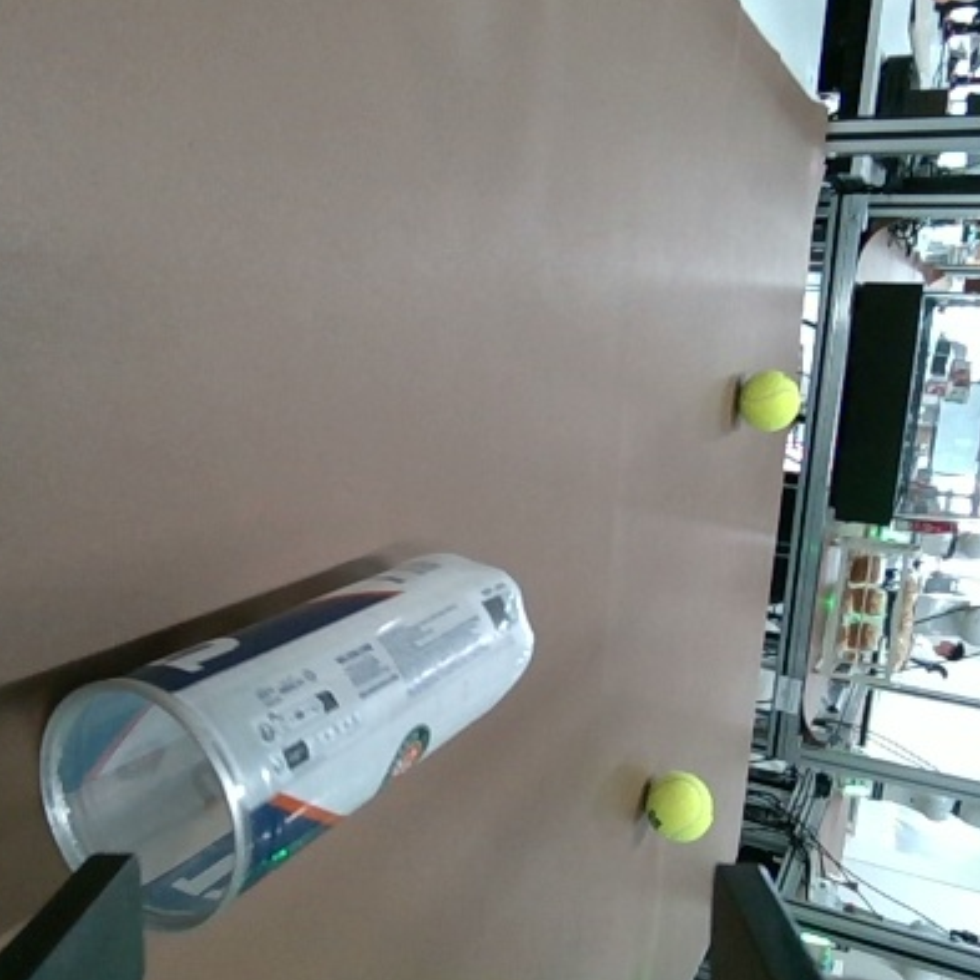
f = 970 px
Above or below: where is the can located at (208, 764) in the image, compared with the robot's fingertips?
Above.
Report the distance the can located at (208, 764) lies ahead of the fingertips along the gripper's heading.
About 121 mm.
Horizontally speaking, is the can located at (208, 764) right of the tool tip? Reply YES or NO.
NO.
